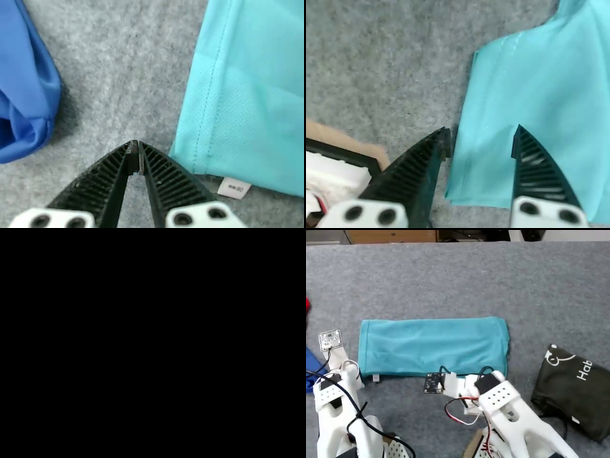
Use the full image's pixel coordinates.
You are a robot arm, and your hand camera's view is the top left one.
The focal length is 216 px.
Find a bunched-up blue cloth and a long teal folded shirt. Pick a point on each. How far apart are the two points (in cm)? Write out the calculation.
Bunched-up blue cloth: pixel (23, 95), depth ~ 11.4 cm
Long teal folded shirt: pixel (247, 95), depth ~ 11.8 cm
Gap in the image plane ~ 11.9 cm
Depth gap = 11.8 - 11.4 = 0.4 cm
Distance = sqrt(gap in the image plane**2 + depth gap**2) = sqrt(11.9**2 + 0.4**2) = 11.9 cm
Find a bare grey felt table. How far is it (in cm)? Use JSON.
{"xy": [124, 71], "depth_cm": 13.6}
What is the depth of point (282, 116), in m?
0.117
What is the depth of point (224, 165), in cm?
11.8
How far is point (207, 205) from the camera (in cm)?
7.7
